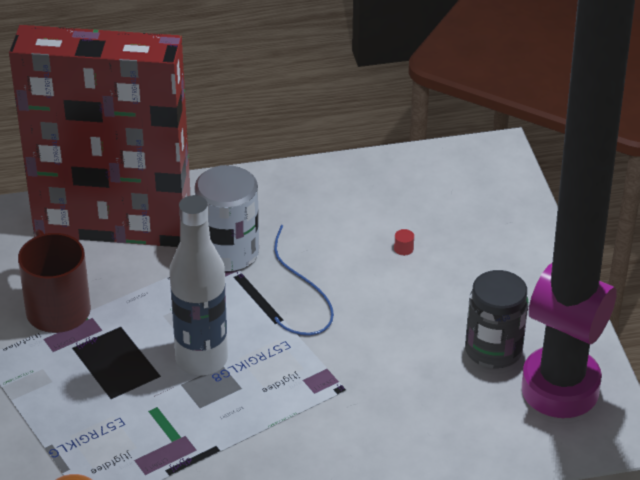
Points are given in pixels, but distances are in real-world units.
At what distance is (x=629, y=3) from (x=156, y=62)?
598 millimetres

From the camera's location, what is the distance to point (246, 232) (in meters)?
2.113

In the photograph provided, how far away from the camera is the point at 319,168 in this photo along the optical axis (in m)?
2.292

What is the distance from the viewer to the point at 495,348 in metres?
2.008

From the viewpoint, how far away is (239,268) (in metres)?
2.145

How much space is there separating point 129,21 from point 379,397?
1.954 metres

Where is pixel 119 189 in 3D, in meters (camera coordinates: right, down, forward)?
(-0.237, -0.060, 2.126)

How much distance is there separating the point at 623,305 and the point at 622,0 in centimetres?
163.4

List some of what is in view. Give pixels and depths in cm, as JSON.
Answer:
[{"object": "box", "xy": [102, 132], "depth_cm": 206.9}, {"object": "can", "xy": [231, 213], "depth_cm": 208.2}]

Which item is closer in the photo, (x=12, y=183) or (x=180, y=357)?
(x=180, y=357)

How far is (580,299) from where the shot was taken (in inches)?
73.88

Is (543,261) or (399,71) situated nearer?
(543,261)

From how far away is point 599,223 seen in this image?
1.802 meters

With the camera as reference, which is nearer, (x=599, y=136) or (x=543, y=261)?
(x=599, y=136)

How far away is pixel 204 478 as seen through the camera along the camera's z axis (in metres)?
1.917

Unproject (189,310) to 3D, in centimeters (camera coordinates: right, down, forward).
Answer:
(-14.2, 7.7, 195.5)

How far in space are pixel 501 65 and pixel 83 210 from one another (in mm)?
998

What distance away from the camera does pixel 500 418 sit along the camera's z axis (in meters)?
1.982
